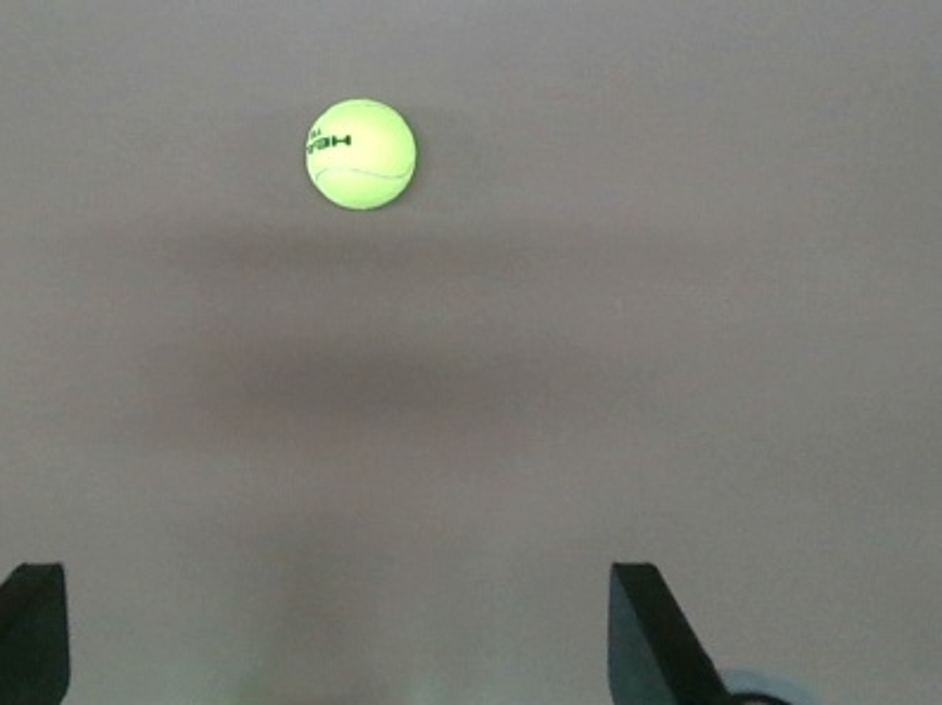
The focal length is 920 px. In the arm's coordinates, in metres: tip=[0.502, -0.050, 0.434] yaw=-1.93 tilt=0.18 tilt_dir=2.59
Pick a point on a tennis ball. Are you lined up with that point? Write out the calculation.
Tennis ball: at (361, 150)
Going straight down, the gripper lands at: (403, 163)
Error right in the picture ≈ -0.023 m
Error up in the picture ≈ 0.010 m
Picture right, in the arm's axes = (cos(yaw), sin(yaw)) = (cos(-1.93), sin(-1.93)) = (-0.352, -0.936)
Picture up, in the arm's axes = (-sin(yaw), cos(yaw)) = (0.936, -0.352)
Move = error right × picture right + error up × picture up = -0.023 × (-0.352, -0.936) + 0.010 × (0.936, -0.352) = (0.017, 0.018) m
New position = tip + move = (0.502, -0.050) + (0.017, 0.018) = (0.519, -0.032) m
Length of the move = √(0.017² + 0.018²) = 0.025 m
Lined up (within 0.02 m)? 0.025 ≥ 0.02, so no
